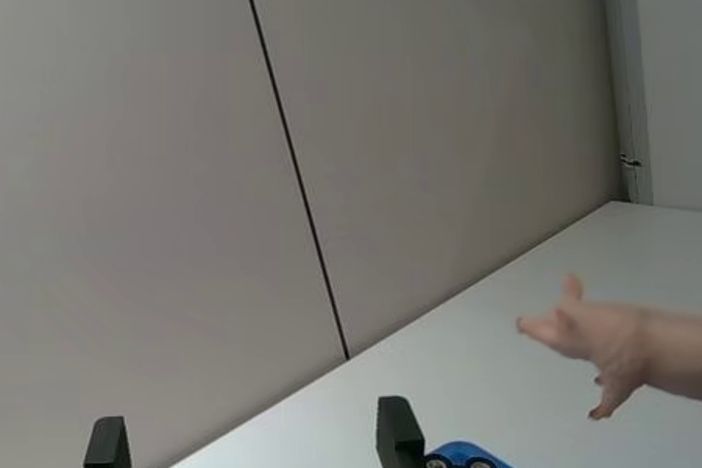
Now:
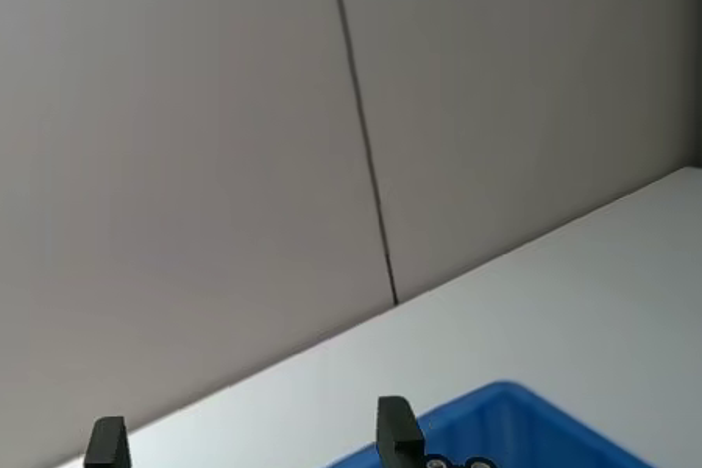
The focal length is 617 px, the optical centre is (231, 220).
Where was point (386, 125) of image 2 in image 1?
[323, 181]
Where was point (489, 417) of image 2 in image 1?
out of view
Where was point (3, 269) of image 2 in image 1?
out of view
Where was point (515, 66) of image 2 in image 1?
[443, 116]
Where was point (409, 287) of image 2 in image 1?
[358, 340]
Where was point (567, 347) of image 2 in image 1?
[515, 393]
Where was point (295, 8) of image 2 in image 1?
[225, 72]
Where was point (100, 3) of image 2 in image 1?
[26, 77]
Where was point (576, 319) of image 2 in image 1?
[521, 363]
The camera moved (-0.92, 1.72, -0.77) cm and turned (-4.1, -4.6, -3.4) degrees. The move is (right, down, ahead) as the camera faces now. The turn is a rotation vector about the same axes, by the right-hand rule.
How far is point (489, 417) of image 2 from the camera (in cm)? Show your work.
Same point in image 1: out of view, so can't triangulate
Depth by eye ≈ 36.8 cm
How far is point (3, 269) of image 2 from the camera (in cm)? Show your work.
Same point in image 1: out of view, so can't triangulate
Depth by eye ≈ 47.1 cm
